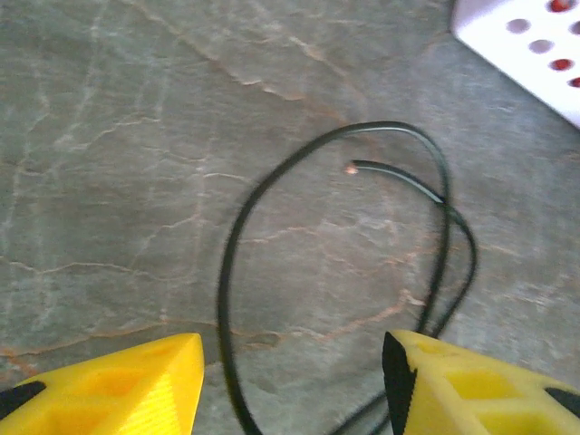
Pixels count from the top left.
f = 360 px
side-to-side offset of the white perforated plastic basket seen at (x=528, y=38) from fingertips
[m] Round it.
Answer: Right by 0.09 m
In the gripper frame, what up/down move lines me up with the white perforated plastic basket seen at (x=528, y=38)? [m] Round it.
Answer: Up by 0.08 m
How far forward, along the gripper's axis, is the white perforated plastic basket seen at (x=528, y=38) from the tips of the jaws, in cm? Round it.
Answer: 9 cm
